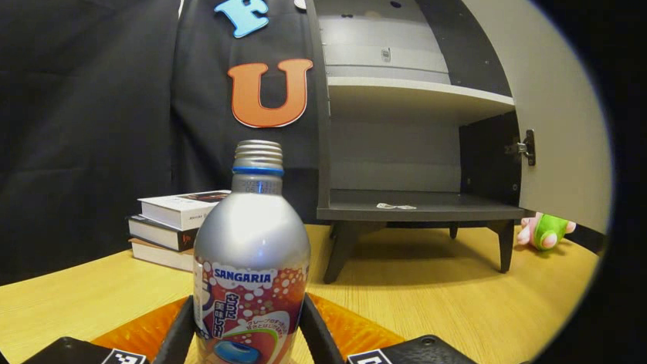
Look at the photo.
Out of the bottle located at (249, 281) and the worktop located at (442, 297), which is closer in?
The bottle
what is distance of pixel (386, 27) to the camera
55.5 cm
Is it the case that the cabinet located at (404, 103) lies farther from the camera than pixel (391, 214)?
Yes
